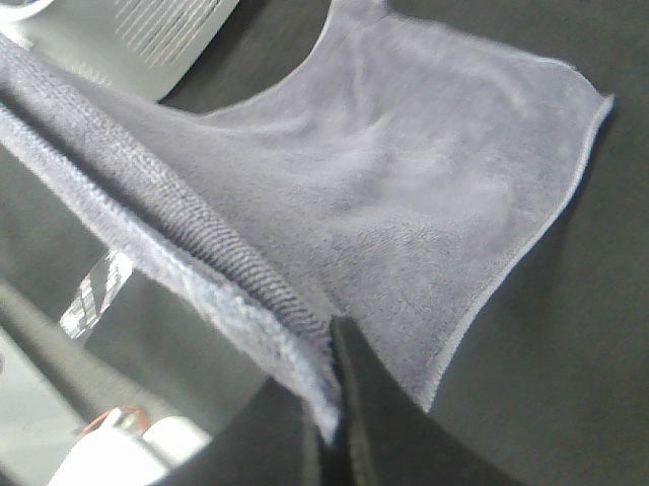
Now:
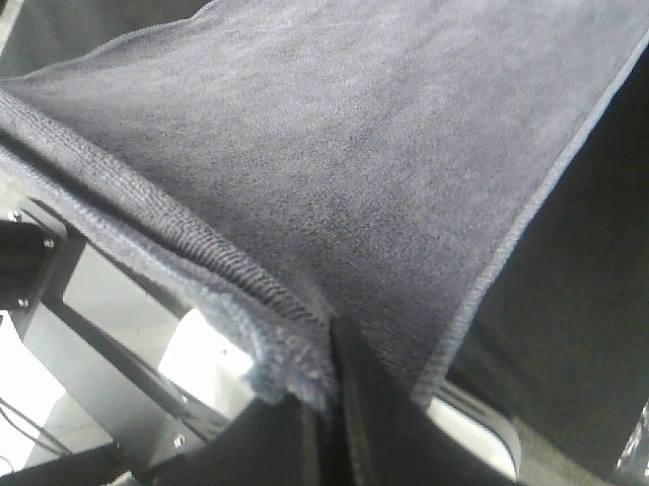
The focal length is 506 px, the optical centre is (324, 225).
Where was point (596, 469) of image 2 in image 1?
out of view
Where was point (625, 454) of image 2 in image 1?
out of view
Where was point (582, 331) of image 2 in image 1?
out of view
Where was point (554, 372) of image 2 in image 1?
out of view
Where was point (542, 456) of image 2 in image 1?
out of view
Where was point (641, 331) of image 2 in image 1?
out of view
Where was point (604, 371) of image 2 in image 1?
out of view
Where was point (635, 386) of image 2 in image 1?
out of view
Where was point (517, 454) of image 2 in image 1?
out of view
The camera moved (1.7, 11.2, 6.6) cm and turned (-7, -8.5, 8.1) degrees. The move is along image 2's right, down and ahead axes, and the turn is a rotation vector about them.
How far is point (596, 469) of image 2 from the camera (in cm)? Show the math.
Match in image 1: out of view, so can't triangulate
Depth: about 35.5 cm
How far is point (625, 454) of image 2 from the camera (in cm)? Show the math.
Match in image 1: out of view, so can't triangulate
Depth: about 34.9 cm
